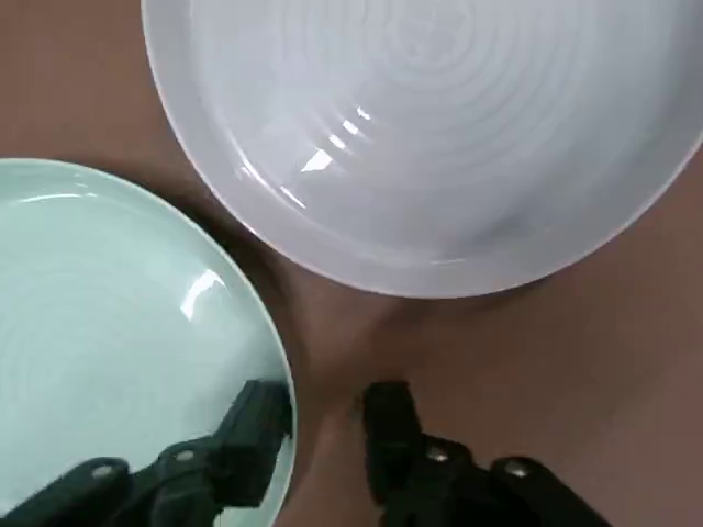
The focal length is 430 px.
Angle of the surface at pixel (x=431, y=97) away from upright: 90°
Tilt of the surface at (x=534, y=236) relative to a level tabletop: 42°
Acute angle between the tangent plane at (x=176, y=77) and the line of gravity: 52°
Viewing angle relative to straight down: 8°
